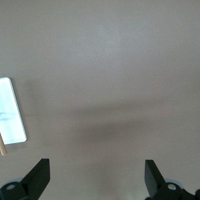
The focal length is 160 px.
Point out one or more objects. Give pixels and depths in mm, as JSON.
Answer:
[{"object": "rack", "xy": [7, 110], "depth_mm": 577}]

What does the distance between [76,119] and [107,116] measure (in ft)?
0.36

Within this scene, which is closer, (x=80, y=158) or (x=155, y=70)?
(x=155, y=70)

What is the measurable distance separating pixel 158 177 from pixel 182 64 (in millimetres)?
486

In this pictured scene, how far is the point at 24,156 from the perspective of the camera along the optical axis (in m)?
0.62

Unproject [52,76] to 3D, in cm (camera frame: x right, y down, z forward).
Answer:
(-15.7, -8.0, 54.9)

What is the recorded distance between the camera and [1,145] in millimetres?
503

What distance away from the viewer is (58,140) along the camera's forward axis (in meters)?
0.59

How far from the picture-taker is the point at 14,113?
57.8 cm

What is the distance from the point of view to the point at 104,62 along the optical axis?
0.53 m

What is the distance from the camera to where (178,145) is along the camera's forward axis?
0.56 m

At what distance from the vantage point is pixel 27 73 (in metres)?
0.55

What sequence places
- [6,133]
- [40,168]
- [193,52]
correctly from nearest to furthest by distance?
[40,168] → [193,52] → [6,133]

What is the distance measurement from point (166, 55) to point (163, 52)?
12 millimetres

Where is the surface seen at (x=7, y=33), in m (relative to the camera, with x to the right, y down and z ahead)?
(-0.298, -0.214, 0.533)

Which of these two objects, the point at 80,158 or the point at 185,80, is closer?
the point at 185,80

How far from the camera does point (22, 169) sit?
2.067ft

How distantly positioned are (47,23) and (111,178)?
58.9cm
